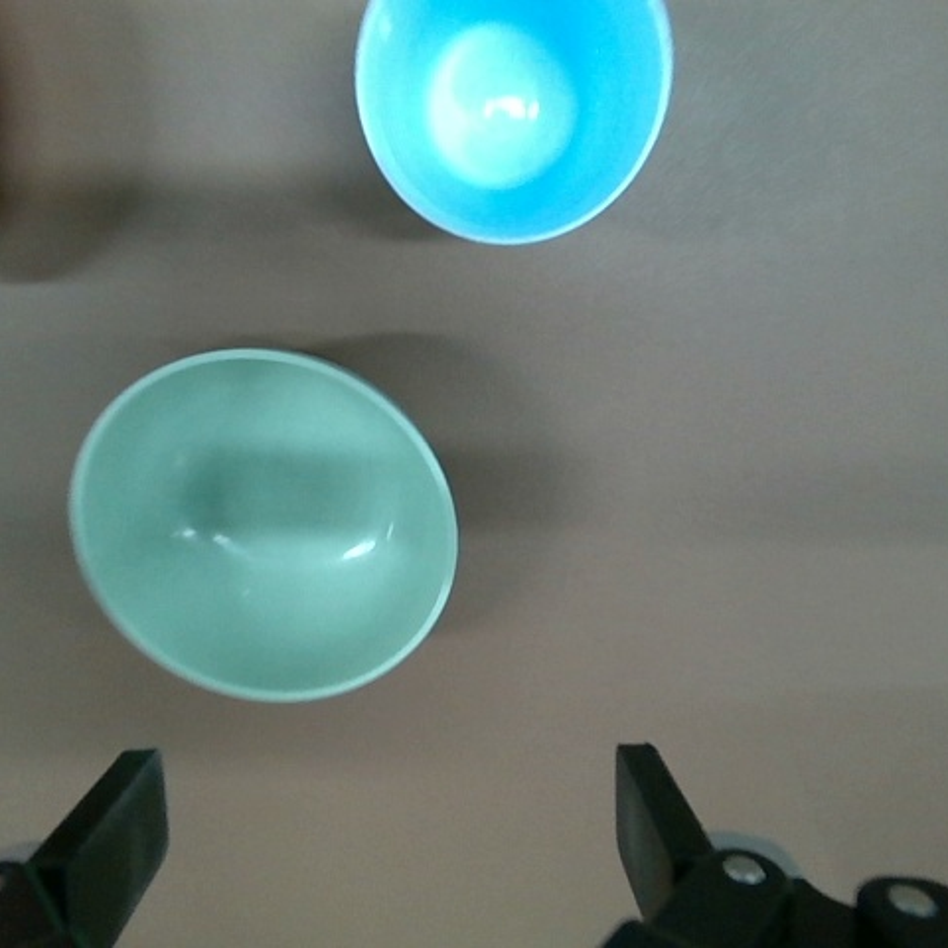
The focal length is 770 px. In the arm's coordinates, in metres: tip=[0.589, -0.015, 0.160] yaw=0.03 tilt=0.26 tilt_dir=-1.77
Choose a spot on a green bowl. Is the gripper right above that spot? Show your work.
Green bowl: pixel (265, 514)
Going straight down, the gripper lands at: (433, 505)
Offset right in the image ≈ -0.073 m
Offset up in the image ≈ -0.016 m
Image right, in the arm's axes = (cos(yaw), sin(yaw)) = (cos(0.03), sin(0.03)) = (1.000, 0.030)
Image up, in the arm's axes = (-sin(yaw), cos(yaw)) = (-0.030, 1.000)
Move = offset right × image right + offset up × image up = -0.073 × (1.000, 0.030) + (-0.016) × (-0.030, 1.000) = (-0.073, -0.018) m
New position = tip + move = (0.589, -0.015) + (-0.073, -0.018) = (0.516, -0.033) m
Distance to move = √((-0.073)² + (-0.018)²) = 0.075 m
Lined up (within 0.02 m)? 0.075 ≥ 0.02, so no
